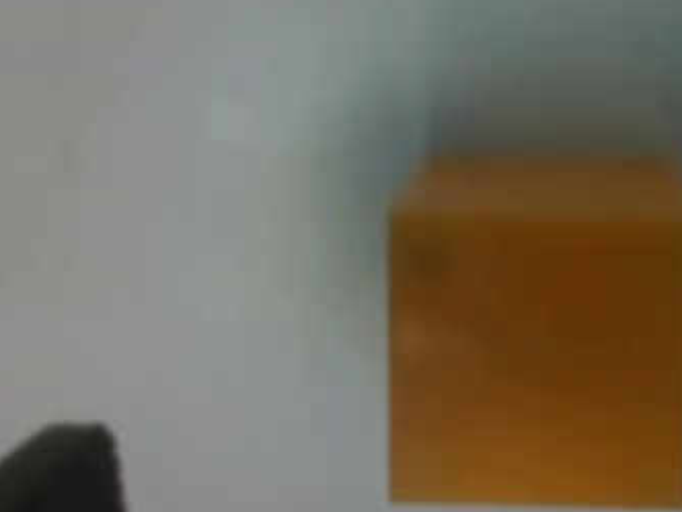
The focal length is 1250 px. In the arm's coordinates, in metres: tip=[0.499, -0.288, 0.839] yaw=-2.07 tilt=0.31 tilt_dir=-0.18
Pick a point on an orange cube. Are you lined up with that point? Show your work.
Orange cube: at (543, 330)
Where the gripper would land: (567, 360)
Error right in the image: about -0.002 m
Error up in the image: about 0.004 m
Image right, in the arm's axes = (cos(yaw), sin(yaw)) = (cos(-2.07), sin(-2.07)) = (-0.479, -0.878)
Image up, in the arm's axes = (-sin(yaw), cos(yaw)) = (0.878, -0.479)
Move = error right * image right + error up * image up = -0.002 * (-0.479, -0.878) + 0.004 * (0.878, -0.479) = (0.004, 0.000) m
Goal = tip + move = (0.499, -0.288) + (0.004, 0.000) = (0.503, -0.288) m
Distance to move = sqrt(0.004^2 + 0.000^2) = 0.004 m
Lined up (within 0.02 m)? 0.004 < 0.02, so yes
